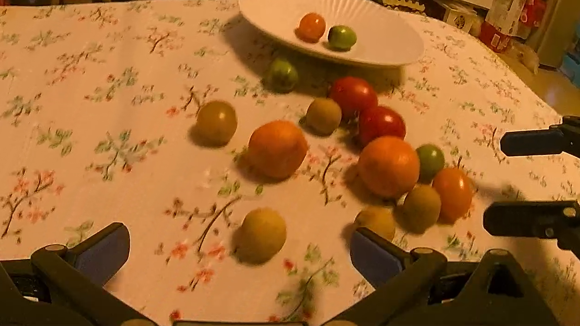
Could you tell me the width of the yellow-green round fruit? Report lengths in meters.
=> 0.024 m.
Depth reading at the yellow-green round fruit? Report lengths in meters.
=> 0.170 m.
